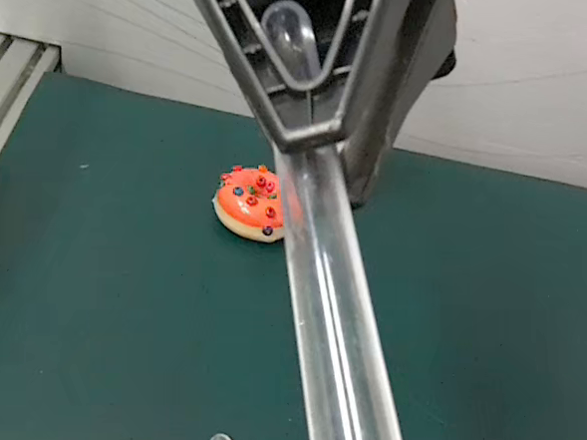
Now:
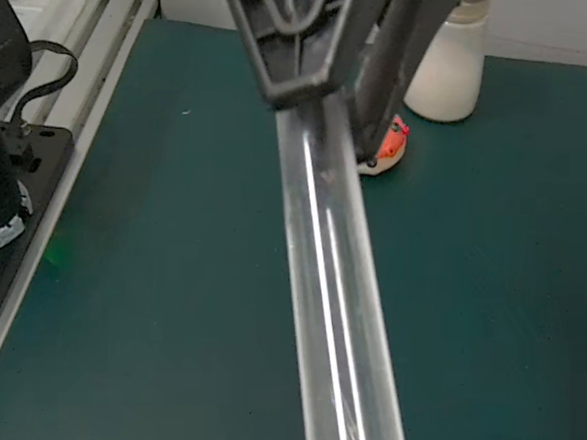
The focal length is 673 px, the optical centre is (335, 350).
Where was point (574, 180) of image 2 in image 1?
[448, 263]
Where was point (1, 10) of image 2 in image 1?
out of view
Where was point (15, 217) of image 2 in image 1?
out of view
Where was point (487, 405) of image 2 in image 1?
out of view
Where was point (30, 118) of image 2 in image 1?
out of view
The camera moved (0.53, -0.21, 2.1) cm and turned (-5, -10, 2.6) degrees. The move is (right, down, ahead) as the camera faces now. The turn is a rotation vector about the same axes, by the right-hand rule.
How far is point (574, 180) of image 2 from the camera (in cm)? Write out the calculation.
Match in image 1: (448, 263)
Lens distortion: small, but non-square pixels can throw off triangulation
Depth: about 55.8 cm
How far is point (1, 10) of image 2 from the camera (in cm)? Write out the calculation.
Match in image 1: out of view, so can't triangulate
Depth: about 35.8 cm
